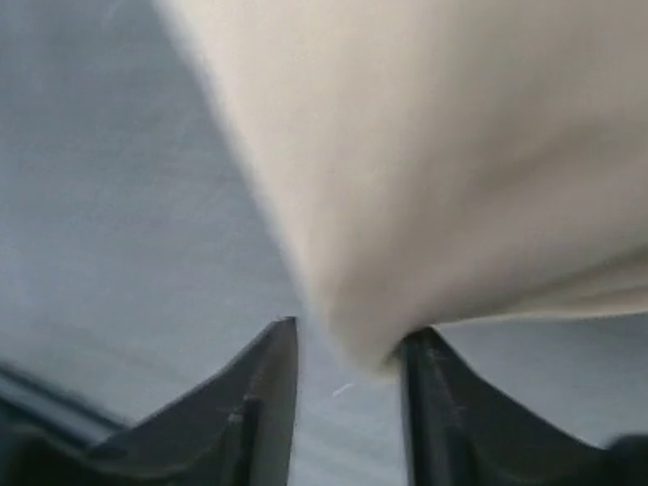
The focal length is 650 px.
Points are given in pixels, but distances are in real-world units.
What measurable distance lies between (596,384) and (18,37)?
238 mm

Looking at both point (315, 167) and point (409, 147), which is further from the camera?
point (315, 167)

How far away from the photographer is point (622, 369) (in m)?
0.148

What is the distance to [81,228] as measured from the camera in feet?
0.890

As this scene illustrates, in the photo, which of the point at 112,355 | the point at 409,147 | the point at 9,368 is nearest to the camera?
the point at 409,147

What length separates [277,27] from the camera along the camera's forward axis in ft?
0.584

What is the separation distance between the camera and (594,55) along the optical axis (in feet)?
0.425

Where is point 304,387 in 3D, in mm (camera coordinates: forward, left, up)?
(219, 7, -49)

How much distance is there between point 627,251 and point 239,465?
9.9 cm

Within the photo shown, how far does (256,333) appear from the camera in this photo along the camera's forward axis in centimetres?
22.6

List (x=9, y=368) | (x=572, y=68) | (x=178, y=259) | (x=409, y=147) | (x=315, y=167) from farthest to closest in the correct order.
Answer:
(x=9, y=368)
(x=178, y=259)
(x=315, y=167)
(x=409, y=147)
(x=572, y=68)

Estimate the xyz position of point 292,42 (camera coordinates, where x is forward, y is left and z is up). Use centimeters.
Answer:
(17.7, 0.8, 5.4)

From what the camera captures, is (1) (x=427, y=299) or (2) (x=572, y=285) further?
(1) (x=427, y=299)

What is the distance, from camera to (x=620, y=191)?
13.3 cm

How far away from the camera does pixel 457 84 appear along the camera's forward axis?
150mm

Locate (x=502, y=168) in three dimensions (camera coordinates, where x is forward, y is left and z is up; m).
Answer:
(0.151, -0.042, 0.017)

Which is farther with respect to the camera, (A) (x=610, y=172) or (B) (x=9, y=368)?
(B) (x=9, y=368)

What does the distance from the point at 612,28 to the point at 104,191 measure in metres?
0.191

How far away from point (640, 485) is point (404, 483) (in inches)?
7.28

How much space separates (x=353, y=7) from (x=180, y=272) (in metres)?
0.120

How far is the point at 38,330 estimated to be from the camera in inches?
12.77

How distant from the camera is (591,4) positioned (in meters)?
0.127

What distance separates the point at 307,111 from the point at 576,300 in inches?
3.44
